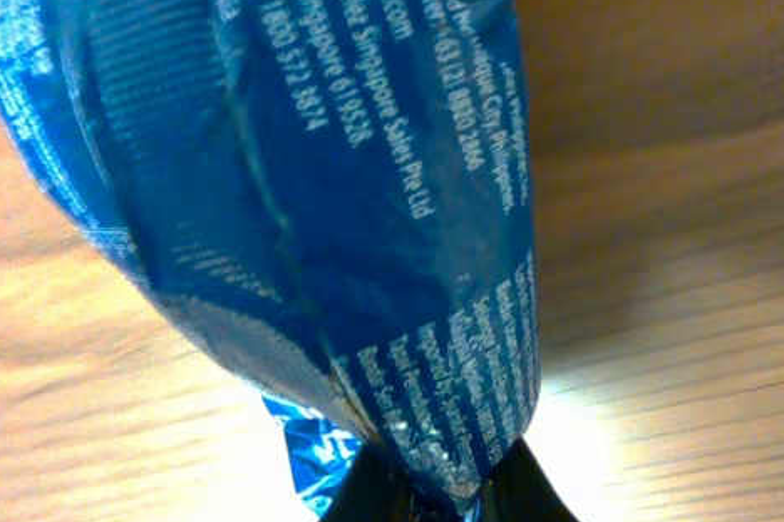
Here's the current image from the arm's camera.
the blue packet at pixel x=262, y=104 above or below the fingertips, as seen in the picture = Above.
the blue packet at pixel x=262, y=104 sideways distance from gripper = Left: 1.6 cm.
